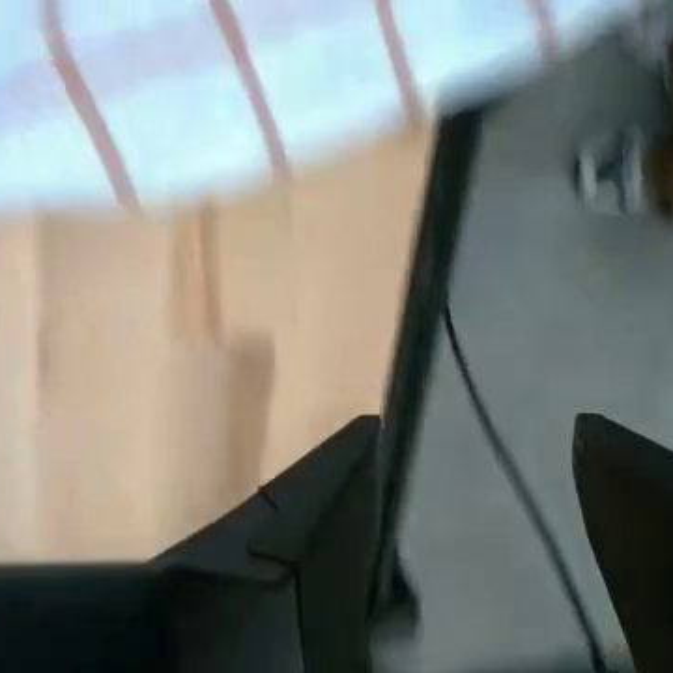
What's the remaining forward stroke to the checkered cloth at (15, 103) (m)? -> 0.123m.
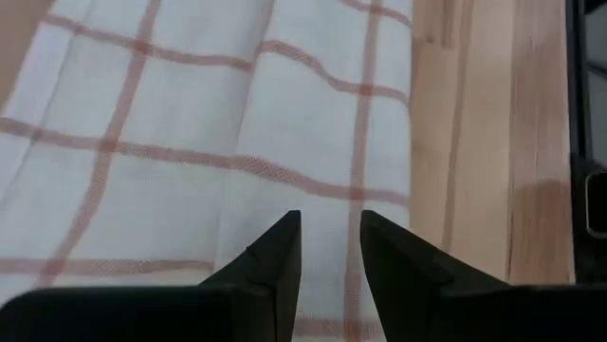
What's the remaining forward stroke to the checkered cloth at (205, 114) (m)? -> 0.060m.
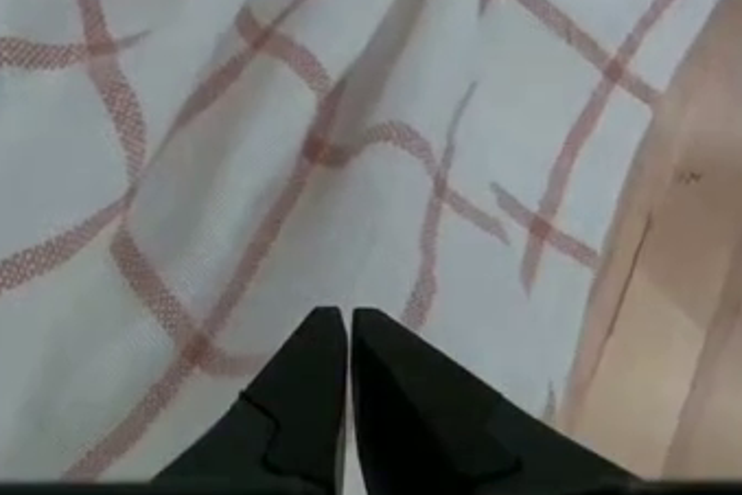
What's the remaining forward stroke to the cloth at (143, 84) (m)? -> 0.090m.
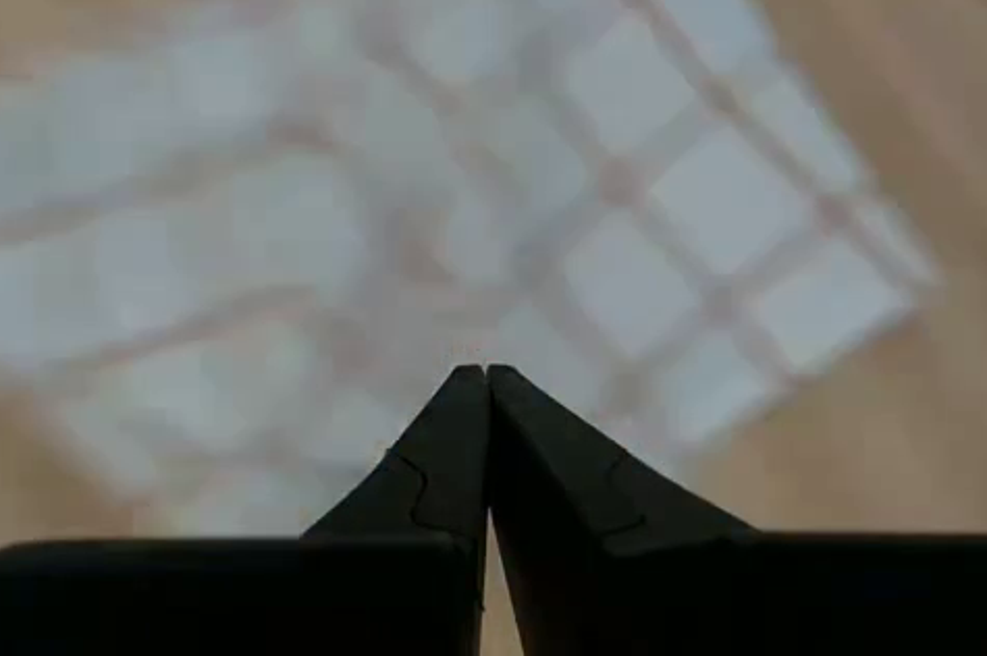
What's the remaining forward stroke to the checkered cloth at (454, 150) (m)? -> 0.189m.
